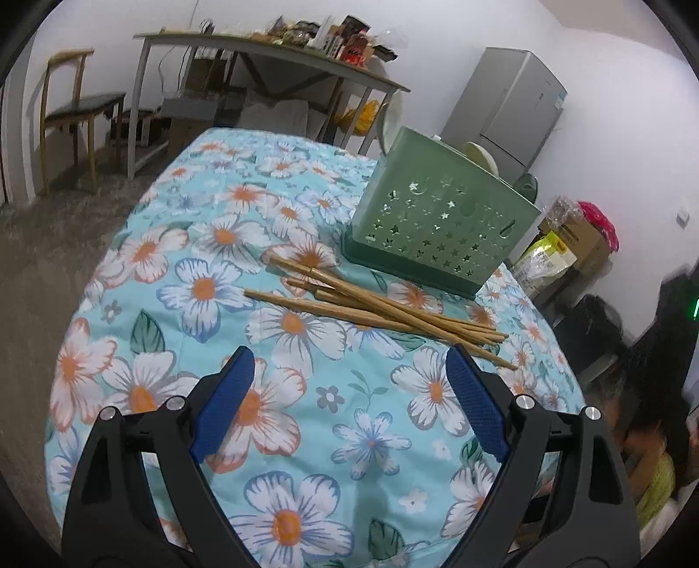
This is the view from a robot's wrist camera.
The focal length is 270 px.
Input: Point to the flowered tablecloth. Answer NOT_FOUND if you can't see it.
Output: [210, 289]
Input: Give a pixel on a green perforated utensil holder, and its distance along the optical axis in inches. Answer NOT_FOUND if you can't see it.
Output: [441, 227], 9.9 in
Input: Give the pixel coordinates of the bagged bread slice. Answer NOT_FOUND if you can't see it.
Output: NOT_FOUND
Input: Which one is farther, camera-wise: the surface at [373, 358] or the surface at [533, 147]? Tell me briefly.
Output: Probably the surface at [533, 147].
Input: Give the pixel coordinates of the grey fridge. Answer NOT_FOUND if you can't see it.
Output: [507, 105]
